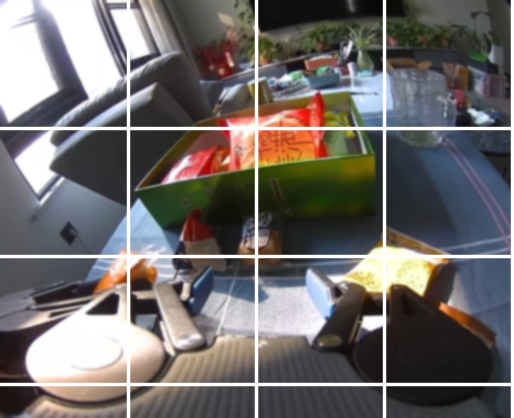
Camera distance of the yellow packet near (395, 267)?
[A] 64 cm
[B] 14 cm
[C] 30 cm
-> [B] 14 cm
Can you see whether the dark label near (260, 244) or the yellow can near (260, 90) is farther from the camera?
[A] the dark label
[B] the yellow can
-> [B] the yellow can
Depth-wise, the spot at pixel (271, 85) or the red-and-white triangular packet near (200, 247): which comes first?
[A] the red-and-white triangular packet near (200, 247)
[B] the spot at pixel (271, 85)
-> [A] the red-and-white triangular packet near (200, 247)
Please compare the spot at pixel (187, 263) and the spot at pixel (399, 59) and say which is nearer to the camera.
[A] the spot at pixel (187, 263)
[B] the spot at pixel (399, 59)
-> [A] the spot at pixel (187, 263)
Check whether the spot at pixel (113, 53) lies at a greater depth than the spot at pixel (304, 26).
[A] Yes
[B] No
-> [B] No
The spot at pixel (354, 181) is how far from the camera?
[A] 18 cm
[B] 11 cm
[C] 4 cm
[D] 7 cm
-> [A] 18 cm
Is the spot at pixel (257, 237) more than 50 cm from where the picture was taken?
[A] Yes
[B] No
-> [B] No
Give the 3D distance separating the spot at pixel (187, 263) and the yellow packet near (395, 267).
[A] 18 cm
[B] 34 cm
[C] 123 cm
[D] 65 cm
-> [A] 18 cm
